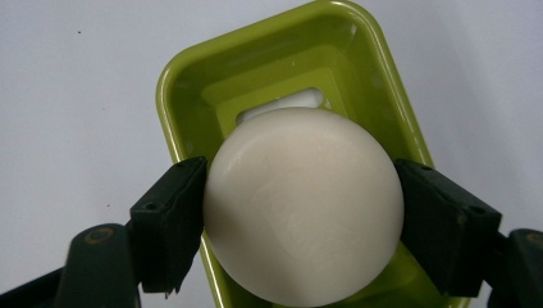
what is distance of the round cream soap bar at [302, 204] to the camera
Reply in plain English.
The distance between the lens and the round cream soap bar at [302, 204] is 73 mm.
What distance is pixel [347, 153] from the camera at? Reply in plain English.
The picture puts pixel [347, 153] at a depth of 73 mm.
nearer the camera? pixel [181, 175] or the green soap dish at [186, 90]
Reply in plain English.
Between pixel [181, 175] and the green soap dish at [186, 90], the one closer to the camera is pixel [181, 175].
